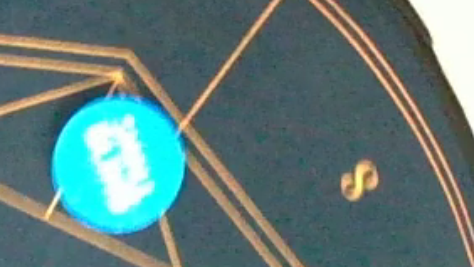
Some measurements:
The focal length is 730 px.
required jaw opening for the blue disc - 51 millimetres
